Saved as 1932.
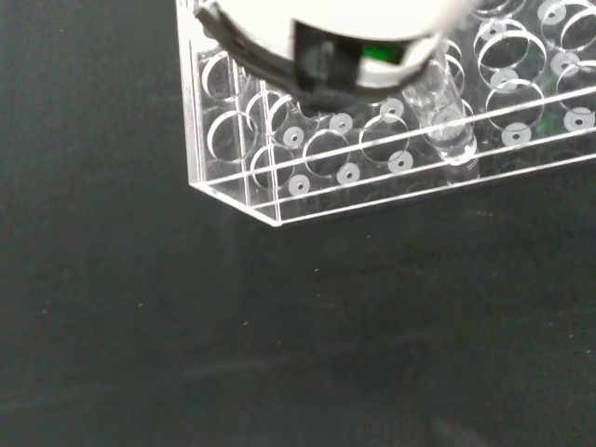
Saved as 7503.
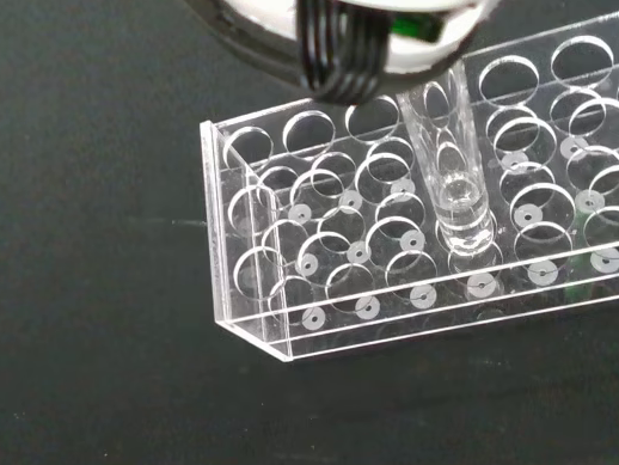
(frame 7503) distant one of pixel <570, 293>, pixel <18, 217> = pixel <18, 217>
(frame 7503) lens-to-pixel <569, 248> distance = 294 millimetres
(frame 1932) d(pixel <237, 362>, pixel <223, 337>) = 14 millimetres
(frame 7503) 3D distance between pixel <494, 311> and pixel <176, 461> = 150 millimetres
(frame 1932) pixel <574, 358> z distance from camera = 215 millimetres
